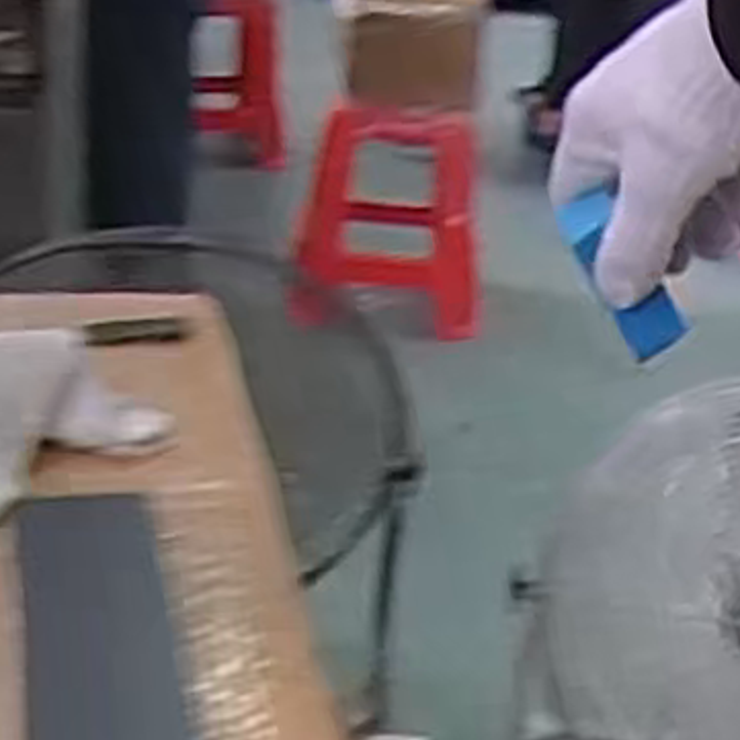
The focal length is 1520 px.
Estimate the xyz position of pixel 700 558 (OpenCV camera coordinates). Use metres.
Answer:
(0.336, 0.192, 1.547)

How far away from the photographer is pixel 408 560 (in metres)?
2.079

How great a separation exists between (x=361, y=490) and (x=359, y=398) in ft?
0.409

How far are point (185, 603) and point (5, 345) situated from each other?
16.5cm

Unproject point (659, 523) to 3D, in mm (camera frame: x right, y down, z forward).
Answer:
(292, 155, 1535)

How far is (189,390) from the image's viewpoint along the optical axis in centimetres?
78.0

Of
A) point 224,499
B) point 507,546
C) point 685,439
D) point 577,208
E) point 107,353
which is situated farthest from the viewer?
point 507,546

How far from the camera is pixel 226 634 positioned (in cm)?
58.6

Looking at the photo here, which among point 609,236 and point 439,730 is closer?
point 609,236

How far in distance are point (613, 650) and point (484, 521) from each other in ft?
1.846

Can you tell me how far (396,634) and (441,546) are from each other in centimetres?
32.6

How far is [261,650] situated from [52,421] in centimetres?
17.5

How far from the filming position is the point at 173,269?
4.950 ft

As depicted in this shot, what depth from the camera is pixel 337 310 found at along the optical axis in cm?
164.3

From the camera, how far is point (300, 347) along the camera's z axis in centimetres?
163.8

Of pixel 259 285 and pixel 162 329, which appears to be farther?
pixel 259 285

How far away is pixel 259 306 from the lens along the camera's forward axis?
159.8 centimetres

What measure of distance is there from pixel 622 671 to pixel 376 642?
35.1 centimetres

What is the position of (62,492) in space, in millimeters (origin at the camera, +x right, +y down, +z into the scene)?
(-135, 54, 668)

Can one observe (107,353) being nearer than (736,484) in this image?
Yes

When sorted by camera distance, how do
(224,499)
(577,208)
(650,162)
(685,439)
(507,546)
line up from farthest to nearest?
(507,546)
(685,439)
(224,499)
(577,208)
(650,162)

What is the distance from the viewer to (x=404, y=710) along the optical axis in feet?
5.457

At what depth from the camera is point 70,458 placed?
27.31 inches
